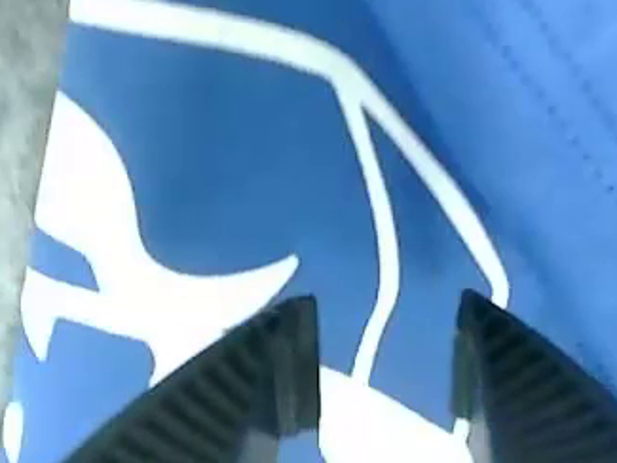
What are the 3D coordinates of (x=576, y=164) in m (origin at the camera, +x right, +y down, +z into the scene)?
(0.044, -0.011, 0.138)

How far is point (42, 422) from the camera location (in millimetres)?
163

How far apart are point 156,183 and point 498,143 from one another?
0.190 ft

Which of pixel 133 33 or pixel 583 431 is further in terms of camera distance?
pixel 133 33

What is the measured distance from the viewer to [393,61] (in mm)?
140

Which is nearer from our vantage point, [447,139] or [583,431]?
[583,431]

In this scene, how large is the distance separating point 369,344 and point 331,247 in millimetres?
20

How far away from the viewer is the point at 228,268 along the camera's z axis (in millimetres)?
150

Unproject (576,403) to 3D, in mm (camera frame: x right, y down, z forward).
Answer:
(32, 21, 104)

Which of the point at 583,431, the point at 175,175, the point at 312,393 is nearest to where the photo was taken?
the point at 583,431

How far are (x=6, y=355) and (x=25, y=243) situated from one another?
2.4 cm

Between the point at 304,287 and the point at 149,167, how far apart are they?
1.33 inches

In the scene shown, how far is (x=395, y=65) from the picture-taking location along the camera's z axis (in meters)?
0.140

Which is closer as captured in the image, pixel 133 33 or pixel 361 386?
pixel 133 33

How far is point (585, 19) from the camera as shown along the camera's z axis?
13.0 centimetres

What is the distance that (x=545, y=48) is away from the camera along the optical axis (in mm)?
132

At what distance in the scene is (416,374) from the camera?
158 millimetres

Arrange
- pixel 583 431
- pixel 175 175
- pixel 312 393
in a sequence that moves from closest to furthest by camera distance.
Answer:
1. pixel 583 431
2. pixel 312 393
3. pixel 175 175

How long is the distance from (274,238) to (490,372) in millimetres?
51

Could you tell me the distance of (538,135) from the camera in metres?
0.137

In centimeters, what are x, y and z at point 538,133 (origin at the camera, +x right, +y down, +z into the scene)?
(3.7, -1.6, 13.7)

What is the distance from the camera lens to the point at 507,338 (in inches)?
4.65

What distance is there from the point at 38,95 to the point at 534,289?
93 mm
